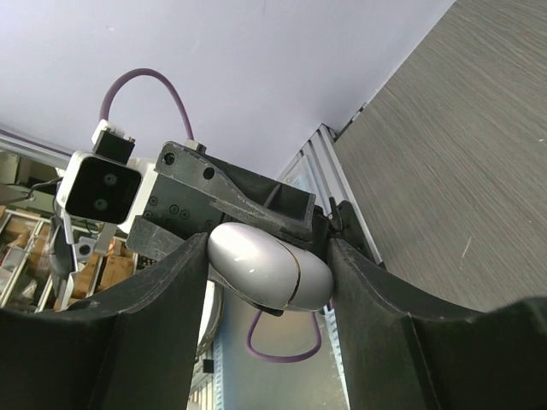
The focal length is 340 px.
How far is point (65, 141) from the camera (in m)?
0.648
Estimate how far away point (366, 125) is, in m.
0.557
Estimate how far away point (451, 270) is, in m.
0.356
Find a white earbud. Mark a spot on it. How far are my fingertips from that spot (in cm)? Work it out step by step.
Where the fingertips would meet: at (268, 245), depth ~ 14.9 cm
White earbud: at (282, 277), depth ~ 12.1 cm
Ahead = object depth - fingertip depth = 12.1 - 14.9 = -2.8 cm
Right of the fingertips ~ 0.6 cm
Down from the fingertips ~ 0.8 cm
Straight-line distance = sqrt(ahead**2 + right**2 + down**2) = sqrt((-2.8)**2 + 0.6**2 + 0.8**2) = 3.0 cm
